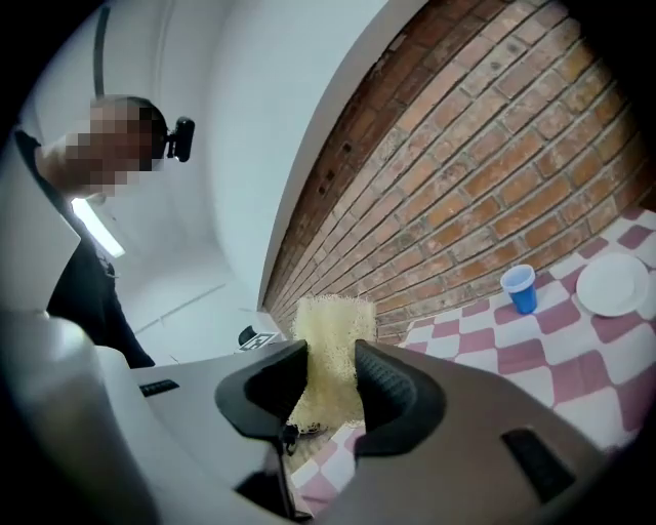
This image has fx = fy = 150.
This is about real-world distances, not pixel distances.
The segment joining the spot at 301,266 and the spot at 403,156 has a length of 79.5 cm.
The spot at 439,304 appears at a camera distance of 44.6 cm.
Looking at the spot at 403,156 and the spot at 202,238, what sits nearer the lens is the spot at 403,156.
